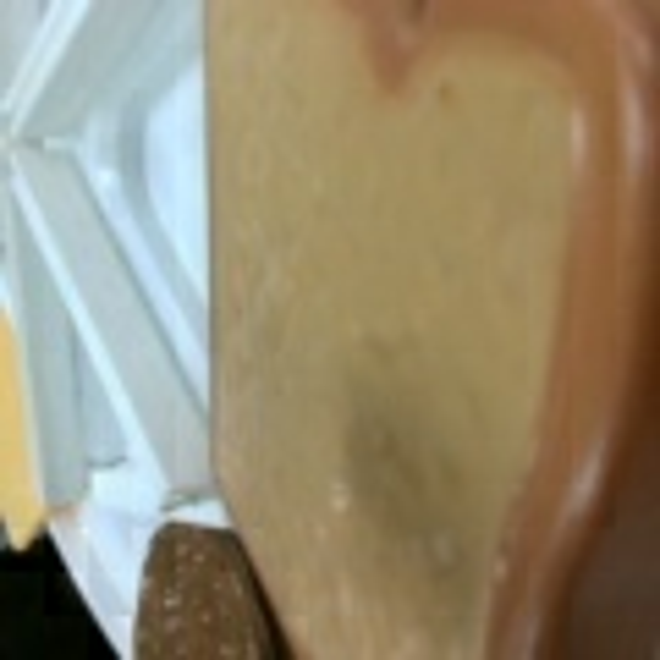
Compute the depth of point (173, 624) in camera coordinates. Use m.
0.183 m.
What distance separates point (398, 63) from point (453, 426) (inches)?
1.1 in.
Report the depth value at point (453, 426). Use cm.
6.1 cm.
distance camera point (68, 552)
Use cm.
25.0 cm.
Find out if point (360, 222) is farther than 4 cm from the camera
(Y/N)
Y.
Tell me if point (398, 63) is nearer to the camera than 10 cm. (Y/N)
Y.
